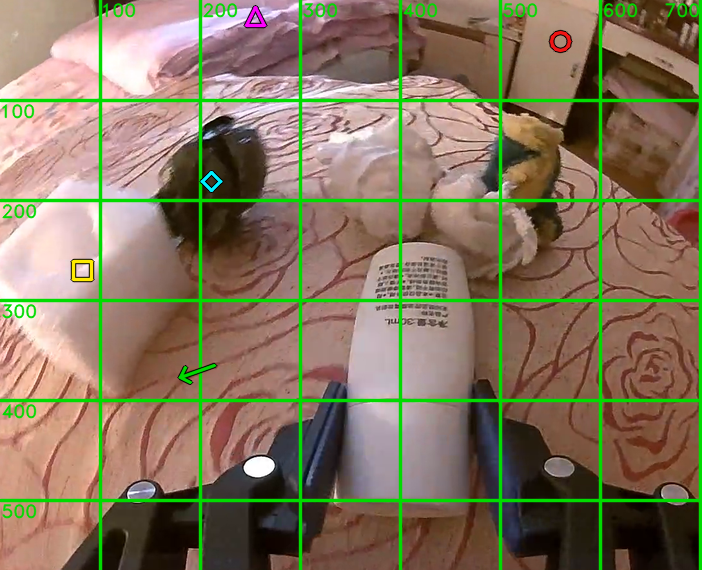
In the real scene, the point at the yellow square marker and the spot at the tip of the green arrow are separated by 5.3 centimeters, point to point.
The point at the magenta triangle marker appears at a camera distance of 72.3 centimeters.
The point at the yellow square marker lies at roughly 11.3 centimeters from the camera.
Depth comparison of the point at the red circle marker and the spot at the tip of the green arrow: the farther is the point at the red circle marker.
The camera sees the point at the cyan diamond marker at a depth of 15.1 centimeters.
